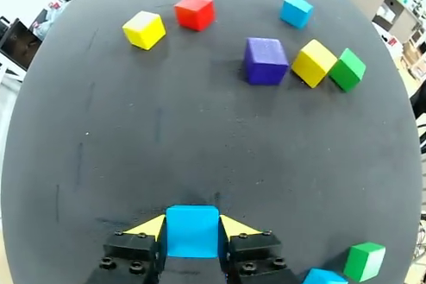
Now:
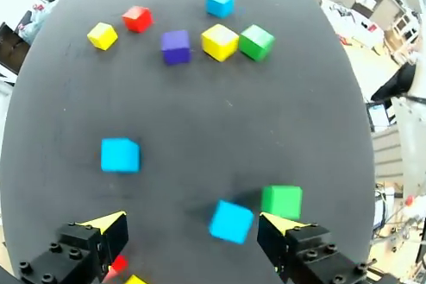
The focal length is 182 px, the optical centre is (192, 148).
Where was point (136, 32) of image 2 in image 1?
[194, 30]
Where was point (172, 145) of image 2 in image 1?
[261, 204]
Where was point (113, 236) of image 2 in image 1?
on the gripper
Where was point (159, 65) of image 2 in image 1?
[232, 80]
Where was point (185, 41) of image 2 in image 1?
[283, 56]
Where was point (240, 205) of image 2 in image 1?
[325, 269]
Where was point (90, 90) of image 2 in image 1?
[125, 104]
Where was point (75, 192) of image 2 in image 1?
hidden
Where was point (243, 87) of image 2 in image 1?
[339, 126]
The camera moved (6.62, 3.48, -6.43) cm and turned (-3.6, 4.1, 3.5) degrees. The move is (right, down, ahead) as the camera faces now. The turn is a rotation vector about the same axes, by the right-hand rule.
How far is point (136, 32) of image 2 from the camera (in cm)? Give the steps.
In image 1: (194, 30)
Lens distortion: too large to triangulate
Depth ≈ 22.9 cm
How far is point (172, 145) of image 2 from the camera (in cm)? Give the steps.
In image 1: (261, 204)
Lens distortion: too large to triangulate
Depth ≈ 19.6 cm
